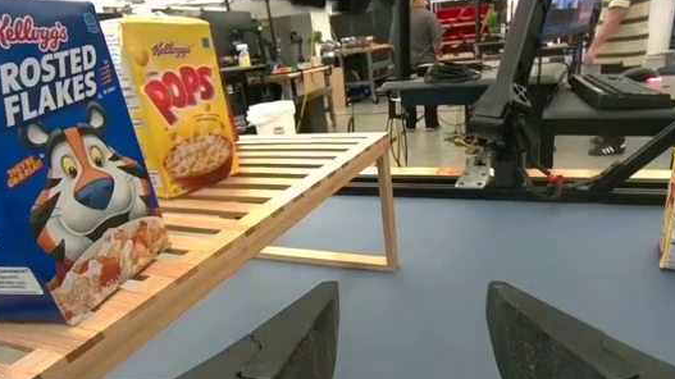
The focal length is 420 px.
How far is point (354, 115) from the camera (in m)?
5.32
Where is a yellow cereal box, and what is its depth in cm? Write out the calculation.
Position in the image: (160, 45)
Endpoints: (152, 17), (205, 184)
Size in pixels = sqrt((205 - 152)**2 + (184 - 17)**2) = 175 px
True size ~ 12.0 cm
Distance = focal length * true size / size in pixels = 420 * 12.0 / 175 = 28.8 cm
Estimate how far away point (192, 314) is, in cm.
47.0
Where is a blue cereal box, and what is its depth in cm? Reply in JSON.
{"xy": [63, 227], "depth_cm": 16.1}
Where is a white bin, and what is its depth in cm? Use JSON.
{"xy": [272, 114], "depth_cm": 387.3}
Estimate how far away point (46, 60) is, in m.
0.15
